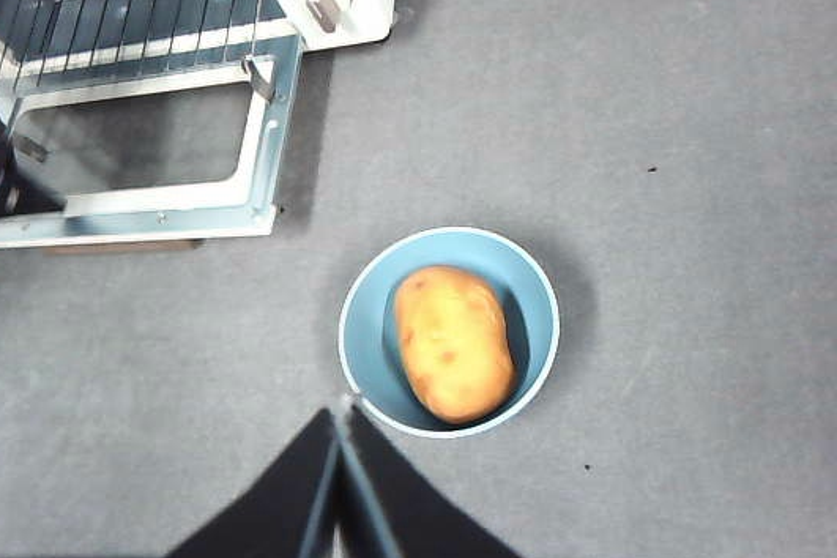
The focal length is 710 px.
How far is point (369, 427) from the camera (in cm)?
11.9
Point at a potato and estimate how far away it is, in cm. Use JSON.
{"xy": [456, 341], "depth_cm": 37.6}
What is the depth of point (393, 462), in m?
0.105
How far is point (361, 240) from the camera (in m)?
0.487
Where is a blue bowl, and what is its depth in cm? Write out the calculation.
Position in the image: (372, 334)
Opposite edges: (449, 227), (449, 437)
Span in the image = 437 − 227 = 210 px
Real span ≈ 11.8 cm
Distance = focal length × real span / span in the image = 710 × 11.8 / 210 = 39.9 cm
